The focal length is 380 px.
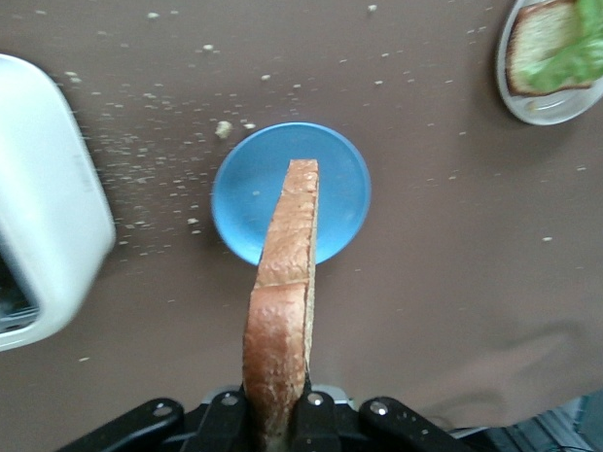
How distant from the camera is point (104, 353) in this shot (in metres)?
0.529

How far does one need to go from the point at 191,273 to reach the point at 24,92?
10.79 inches

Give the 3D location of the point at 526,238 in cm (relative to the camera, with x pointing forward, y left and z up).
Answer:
(62.7, -37.9, -2.1)

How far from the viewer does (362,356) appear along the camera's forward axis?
657 mm

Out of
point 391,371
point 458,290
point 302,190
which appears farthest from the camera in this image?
point 391,371

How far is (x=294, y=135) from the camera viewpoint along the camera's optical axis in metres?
0.443

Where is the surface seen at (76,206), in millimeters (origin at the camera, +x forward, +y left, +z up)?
(351, 210, 18)

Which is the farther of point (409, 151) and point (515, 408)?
point (515, 408)

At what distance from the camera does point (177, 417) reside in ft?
0.354

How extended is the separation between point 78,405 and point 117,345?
128 millimetres

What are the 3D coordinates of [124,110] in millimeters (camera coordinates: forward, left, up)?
(401, 189, 123)

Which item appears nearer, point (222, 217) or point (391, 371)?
point (222, 217)

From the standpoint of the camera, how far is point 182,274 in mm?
504

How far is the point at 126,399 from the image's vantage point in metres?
0.574

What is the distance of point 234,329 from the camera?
564mm

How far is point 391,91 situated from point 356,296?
308 mm

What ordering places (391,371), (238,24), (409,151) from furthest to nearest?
(391,371)
(409,151)
(238,24)

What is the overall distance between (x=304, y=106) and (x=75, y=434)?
23.70 inches

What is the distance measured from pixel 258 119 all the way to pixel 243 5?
0.116 meters

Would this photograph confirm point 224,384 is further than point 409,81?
Yes

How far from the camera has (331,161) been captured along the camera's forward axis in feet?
1.549

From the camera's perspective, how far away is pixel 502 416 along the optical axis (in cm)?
85.7

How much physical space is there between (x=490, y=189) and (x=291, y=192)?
1.594 feet
